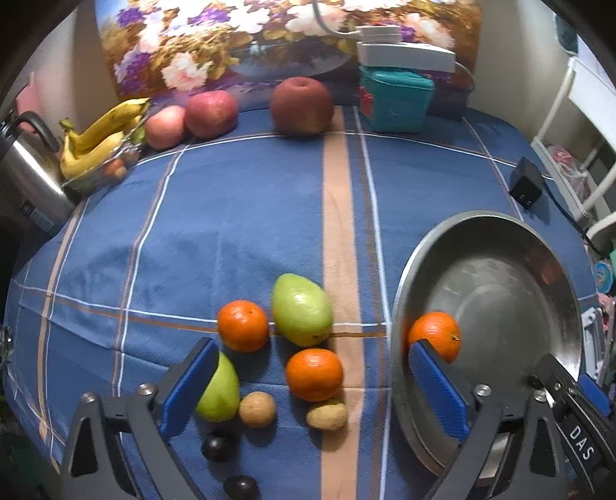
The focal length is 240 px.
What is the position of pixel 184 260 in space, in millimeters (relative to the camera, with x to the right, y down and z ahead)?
(-116, -9, 194)

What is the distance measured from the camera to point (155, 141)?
9.76 inches

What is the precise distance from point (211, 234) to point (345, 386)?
171 mm

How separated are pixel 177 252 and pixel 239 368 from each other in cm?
12.2

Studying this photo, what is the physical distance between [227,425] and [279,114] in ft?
0.99

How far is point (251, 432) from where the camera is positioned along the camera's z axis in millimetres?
139

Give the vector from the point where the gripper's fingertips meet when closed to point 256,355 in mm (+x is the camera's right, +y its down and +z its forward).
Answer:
(-40, 27, 32)

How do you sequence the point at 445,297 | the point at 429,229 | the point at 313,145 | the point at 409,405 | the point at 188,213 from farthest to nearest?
the point at 313,145 → the point at 188,213 → the point at 429,229 → the point at 445,297 → the point at 409,405

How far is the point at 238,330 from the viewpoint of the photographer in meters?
0.14

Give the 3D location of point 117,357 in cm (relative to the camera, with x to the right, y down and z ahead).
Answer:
(-18.8, 8.4, 15.9)

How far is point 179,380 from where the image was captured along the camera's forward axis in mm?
73

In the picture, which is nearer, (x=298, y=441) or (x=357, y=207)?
(x=298, y=441)

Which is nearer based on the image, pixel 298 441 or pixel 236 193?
pixel 298 441

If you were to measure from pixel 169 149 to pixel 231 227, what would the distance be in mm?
209

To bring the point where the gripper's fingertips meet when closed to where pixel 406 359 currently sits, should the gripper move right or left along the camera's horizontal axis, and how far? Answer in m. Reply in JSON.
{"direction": "right", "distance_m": 0.061}

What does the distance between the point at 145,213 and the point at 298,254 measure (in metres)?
0.20

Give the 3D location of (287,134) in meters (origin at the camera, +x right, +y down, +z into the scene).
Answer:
(-0.029, -0.165, 0.250)

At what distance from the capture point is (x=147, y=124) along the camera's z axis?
231 mm

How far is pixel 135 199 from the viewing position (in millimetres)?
236

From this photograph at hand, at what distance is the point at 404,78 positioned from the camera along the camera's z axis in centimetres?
18.2

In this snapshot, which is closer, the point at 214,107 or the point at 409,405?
the point at 409,405

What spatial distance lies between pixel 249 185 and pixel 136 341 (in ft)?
0.62

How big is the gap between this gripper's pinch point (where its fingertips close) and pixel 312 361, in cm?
1.8

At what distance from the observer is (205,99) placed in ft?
0.74

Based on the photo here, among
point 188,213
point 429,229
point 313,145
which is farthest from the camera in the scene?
point 313,145

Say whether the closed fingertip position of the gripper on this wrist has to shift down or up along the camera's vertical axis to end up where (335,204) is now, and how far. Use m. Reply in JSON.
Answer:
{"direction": "up", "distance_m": 0.093}

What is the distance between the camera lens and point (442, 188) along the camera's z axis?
21.3 cm
